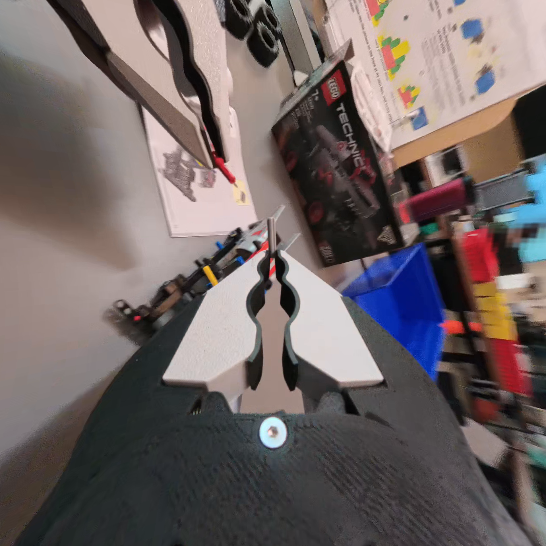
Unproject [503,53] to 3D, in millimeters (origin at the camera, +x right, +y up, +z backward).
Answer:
(347, 330, -345)

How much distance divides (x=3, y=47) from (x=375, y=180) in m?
0.386

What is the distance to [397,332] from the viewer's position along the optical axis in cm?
58.3

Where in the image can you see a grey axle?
(271, 235)

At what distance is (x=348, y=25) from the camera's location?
38.4 centimetres

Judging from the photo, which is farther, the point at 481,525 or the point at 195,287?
the point at 195,287

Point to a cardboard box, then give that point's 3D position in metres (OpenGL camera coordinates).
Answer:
(455, 127), at (0.300, 0.239, -0.377)

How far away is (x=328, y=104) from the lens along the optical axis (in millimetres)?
326

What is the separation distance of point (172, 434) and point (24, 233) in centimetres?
21.0

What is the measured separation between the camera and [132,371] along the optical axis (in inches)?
2.58

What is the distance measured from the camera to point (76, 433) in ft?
0.547

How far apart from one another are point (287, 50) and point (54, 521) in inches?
27.36

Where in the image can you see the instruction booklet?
[201,192]

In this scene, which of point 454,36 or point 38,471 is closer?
point 38,471

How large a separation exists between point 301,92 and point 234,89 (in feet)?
0.348

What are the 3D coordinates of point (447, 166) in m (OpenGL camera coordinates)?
(1.166, 0.712, -1.531)

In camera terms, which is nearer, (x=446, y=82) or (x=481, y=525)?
(x=481, y=525)

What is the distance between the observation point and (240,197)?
0.318 metres

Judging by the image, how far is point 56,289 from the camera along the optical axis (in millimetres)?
174

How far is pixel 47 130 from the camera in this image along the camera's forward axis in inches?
7.44
